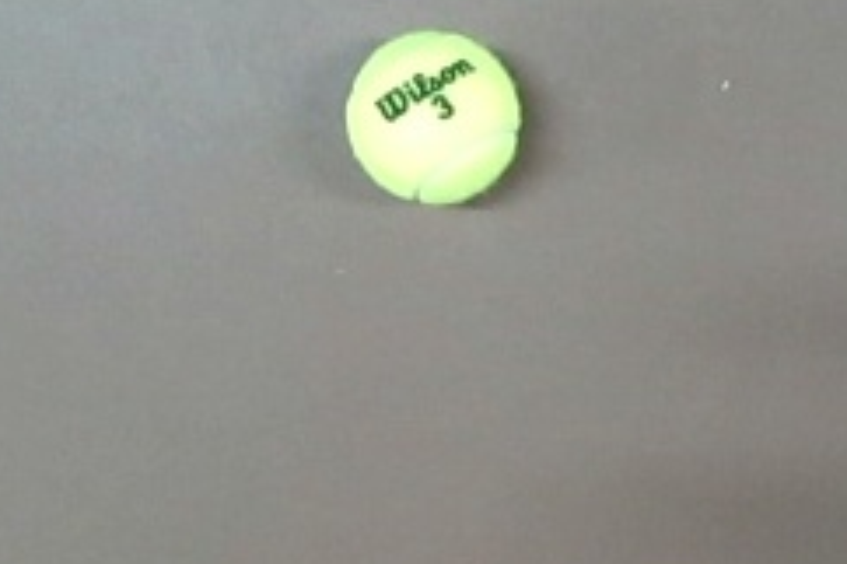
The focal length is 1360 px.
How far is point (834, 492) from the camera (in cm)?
61.0
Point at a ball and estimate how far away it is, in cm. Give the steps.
Pixel: (432, 117)
Edges: (348, 119), (519, 119)
Span in pixels = 519 - 348 = 171 px
Actual span: about 6.7 cm
Distance from the camera = focal length * actual span / span in pixels = 1360 * 6.7 / 171 = 53.3 cm
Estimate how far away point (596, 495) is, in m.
0.608
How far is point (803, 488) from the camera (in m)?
0.610
